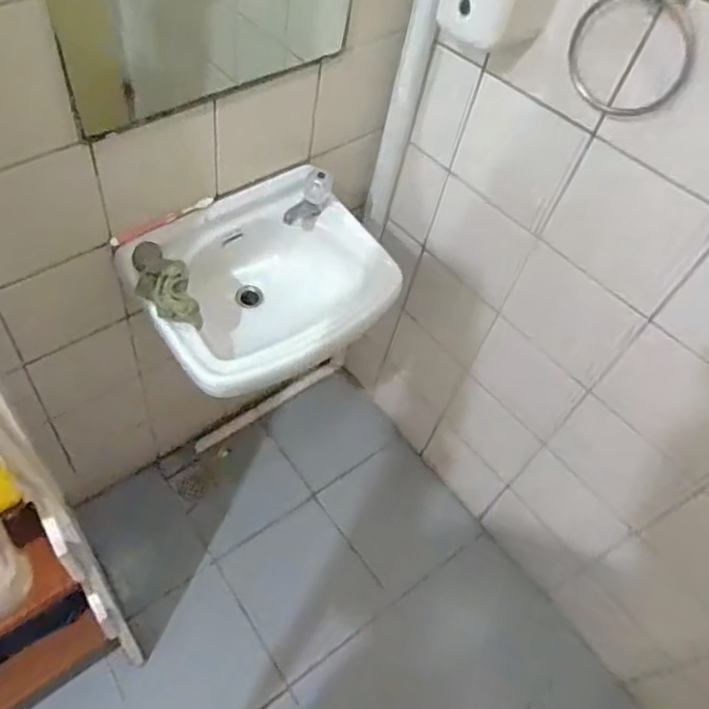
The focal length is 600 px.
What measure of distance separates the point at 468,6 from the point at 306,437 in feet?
3.599

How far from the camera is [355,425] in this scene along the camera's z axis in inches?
63.42

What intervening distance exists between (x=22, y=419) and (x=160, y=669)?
2.003ft

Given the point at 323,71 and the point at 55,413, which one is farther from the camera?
the point at 55,413

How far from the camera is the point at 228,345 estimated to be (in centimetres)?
99.4

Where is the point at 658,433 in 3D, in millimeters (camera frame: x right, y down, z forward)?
(457, 113, 1074)

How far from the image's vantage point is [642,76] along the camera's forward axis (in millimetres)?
789

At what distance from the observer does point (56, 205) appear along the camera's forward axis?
803 mm

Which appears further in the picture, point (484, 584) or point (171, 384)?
point (484, 584)

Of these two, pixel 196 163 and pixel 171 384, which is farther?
pixel 171 384

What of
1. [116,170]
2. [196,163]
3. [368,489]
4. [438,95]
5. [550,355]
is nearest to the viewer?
[116,170]

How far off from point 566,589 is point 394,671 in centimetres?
39.0

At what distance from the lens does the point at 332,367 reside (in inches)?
65.35

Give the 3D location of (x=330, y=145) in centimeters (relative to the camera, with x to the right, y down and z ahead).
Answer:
(-4.7, -38.3, 107.6)

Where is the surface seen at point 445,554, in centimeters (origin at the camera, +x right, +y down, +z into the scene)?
(19.4, 45.7, 155.4)

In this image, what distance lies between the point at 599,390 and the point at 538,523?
42.4 centimetres

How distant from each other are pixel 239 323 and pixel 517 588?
2.991ft

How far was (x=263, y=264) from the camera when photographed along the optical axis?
3.538ft

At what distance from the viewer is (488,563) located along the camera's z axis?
1.576m

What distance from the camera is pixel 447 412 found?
4.962ft

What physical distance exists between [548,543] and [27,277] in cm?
116.1

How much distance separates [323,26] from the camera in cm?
118.0

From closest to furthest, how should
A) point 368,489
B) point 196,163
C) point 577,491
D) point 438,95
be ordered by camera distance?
point 196,163 → point 438,95 → point 577,491 → point 368,489
